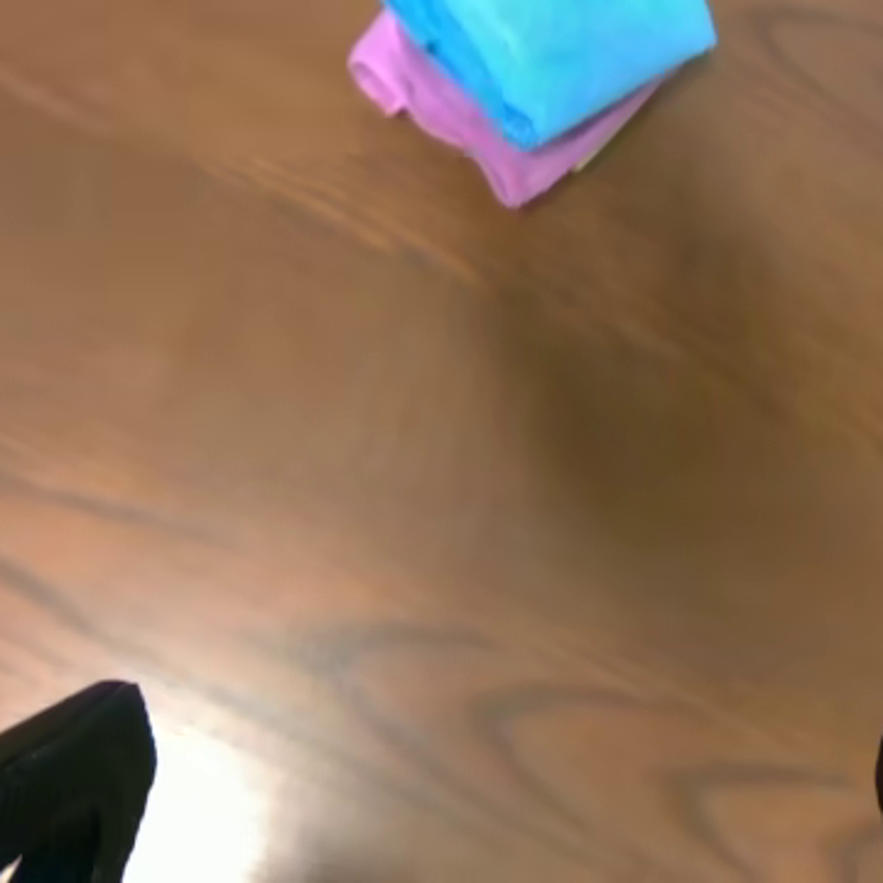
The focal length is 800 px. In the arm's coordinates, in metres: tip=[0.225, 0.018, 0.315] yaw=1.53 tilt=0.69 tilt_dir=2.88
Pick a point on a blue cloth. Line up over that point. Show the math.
Blue cloth: at (548, 60)
Where the gripper would land: (390, 640)
Offset right in the image: about 0.062 m
Offset up in the image: about 0.286 m
Image right, in the arm's axes = (cos(yaw), sin(yaw)) = (cos(1.53), sin(1.53)) = (0.041, 0.999)
Image up, in the arm's axes = (-sin(yaw), cos(yaw)) = (-0.999, 0.041)
Move = offset right * image right + offset up * image up = 0.062 * (0.041, 0.999) + 0.286 * (-0.999, 0.041) = (-0.283, 0.074) m
New position = tip + move = (0.225, 0.018) + (-0.283, 0.074) = (-0.058, 0.092) m
Length of the move = sqrt((-0.283)^2 + 0.074^2) = 0.293 m
Lined up before the move (within 0.02 m)? 0.293 >= 0.02, so no
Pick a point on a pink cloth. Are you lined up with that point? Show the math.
Pink cloth: at (401, 82)
Where the gripper would land: (390, 640)
Offset right in the image: about -0.009 m
Offset up in the image: about 0.292 m
Image right, in the arm's axes = (cos(yaw), sin(yaw)) = (cos(1.53), sin(1.53)) = (0.041, 0.999)
Image up, in the arm's axes = (-sin(yaw), cos(yaw)) = (-0.999, 0.041)
Move = offset right * image right + offset up * image up = -0.009 * (0.041, 0.999) + 0.292 * (-0.999, 0.041) = (-0.292, 0.003) m
New position = tip + move = (0.225, 0.018) + (-0.292, 0.003) = (-0.067, 0.021) m
Length of the move = sqrt((-0.292)^2 + 0.003^2) = 0.292 m
Lined up (within 0.02 m)? 0.292 >= 0.02, so no
